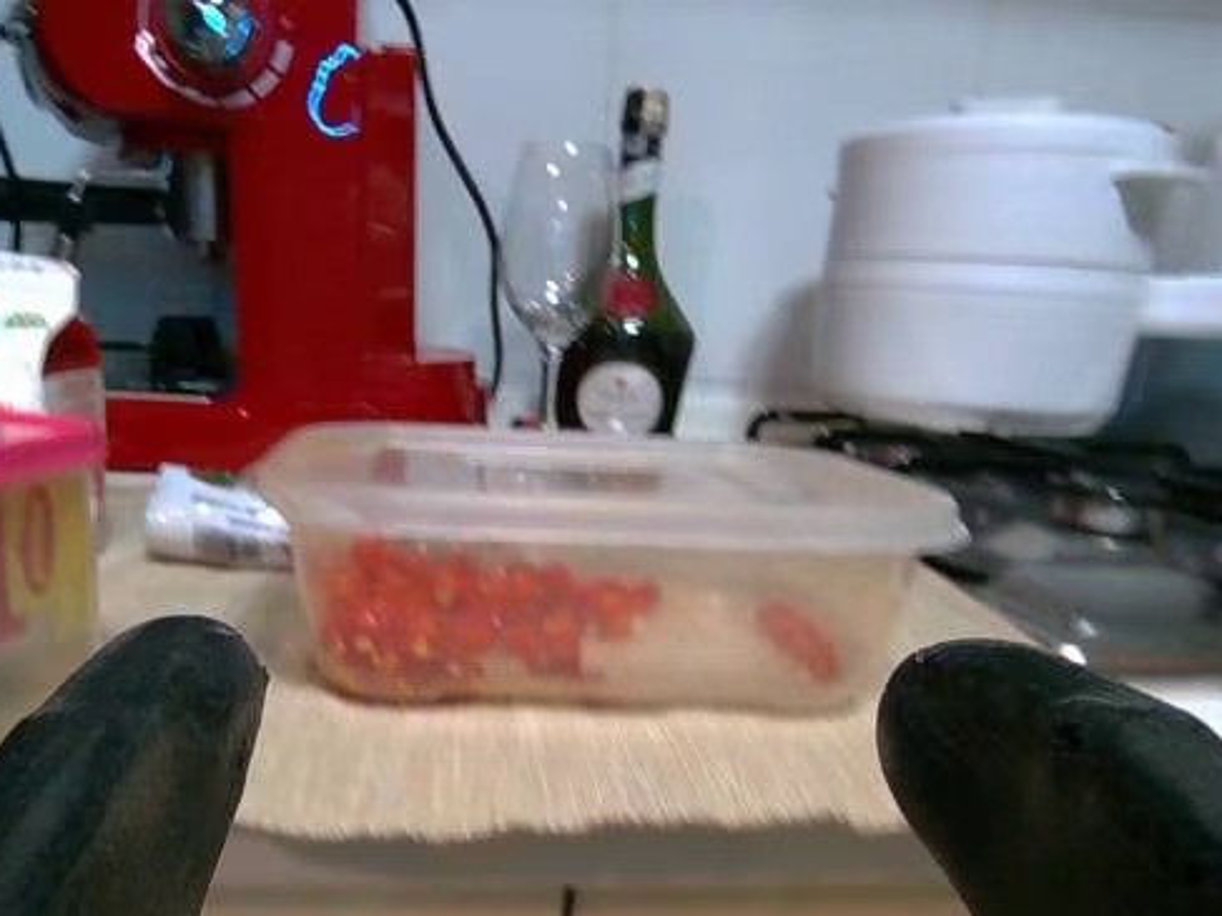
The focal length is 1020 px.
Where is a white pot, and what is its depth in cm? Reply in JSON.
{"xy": [994, 181], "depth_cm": 56.0}
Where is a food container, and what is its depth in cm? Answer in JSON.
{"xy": [470, 563], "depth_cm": 25.2}
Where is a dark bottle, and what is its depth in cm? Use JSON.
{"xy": [621, 377], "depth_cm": 67.8}
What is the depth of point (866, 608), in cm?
26.8
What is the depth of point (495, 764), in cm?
24.0
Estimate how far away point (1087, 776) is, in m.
0.072
